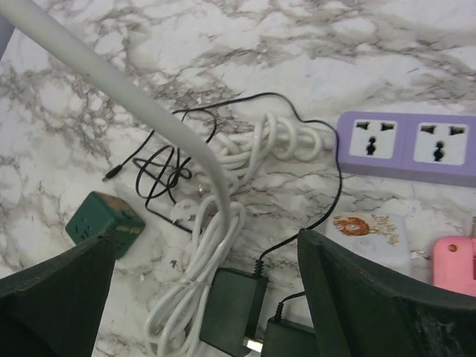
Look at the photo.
Q: Which side of the photo, top or bottom, should a crop start from so that the purple power strip disappears before the pink plug?
Options: bottom | top
A: top
Q: Of two statements, 'the pink plug is left of the centre' and 'the pink plug is right of the centre', which is true, the second or the first?
Options: the first | the second
A: the second
